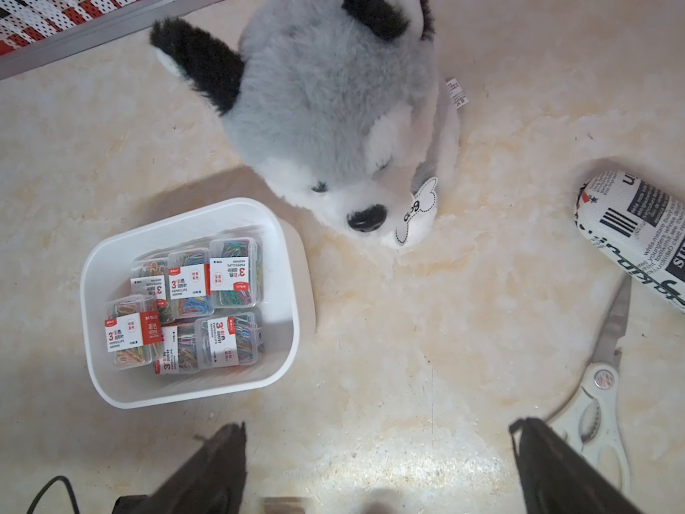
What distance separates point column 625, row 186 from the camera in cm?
Point column 625, row 186 sits about 25 cm away.

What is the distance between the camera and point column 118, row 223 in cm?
The camera is 47 cm from point column 118, row 223.

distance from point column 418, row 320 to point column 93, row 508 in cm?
Around 47 cm, point to point.

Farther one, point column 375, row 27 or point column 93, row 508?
Point column 93, row 508 is farther.

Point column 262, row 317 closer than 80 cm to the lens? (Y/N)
Y

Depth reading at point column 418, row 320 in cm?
That's 33 cm.

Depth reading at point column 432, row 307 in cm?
Point column 432, row 307 sits about 32 cm away.

